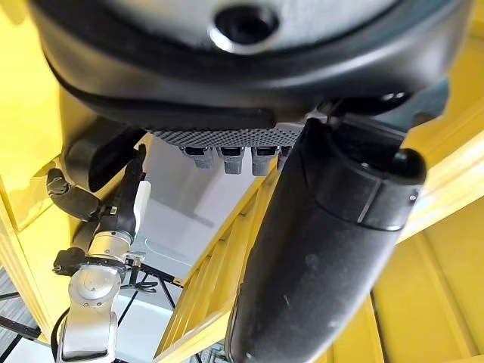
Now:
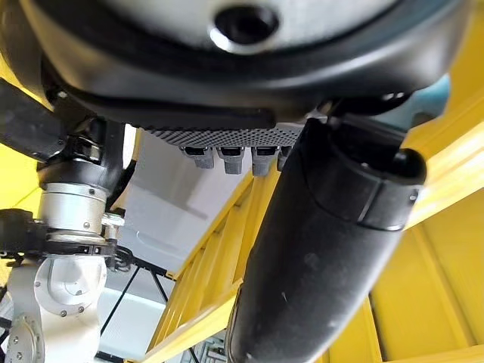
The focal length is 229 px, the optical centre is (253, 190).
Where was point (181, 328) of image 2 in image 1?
[188, 334]
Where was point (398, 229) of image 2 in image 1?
on the gripper
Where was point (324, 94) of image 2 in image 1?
on the gripper
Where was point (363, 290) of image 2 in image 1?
on the gripper
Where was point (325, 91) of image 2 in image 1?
on the gripper
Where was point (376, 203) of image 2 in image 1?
on the gripper
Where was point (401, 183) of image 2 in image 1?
on the gripper
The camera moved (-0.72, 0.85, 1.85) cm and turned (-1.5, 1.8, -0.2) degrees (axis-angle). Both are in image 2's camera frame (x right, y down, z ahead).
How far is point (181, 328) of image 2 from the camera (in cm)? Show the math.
Match in image 1: (188, 334)
Lens distortion: small
Without the rotation = (188, 334) rotated by (1.5, -1.8, 0.2) degrees = (181, 327)
Disparity in y = 327 − 328 = -1 px, too small to triangulate
Estimated depth ≈ 57.2 cm
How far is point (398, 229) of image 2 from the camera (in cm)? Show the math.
Match in image 1: it moves with the camera, so can't triangulate
Estimated depth ≈ 6.2 cm
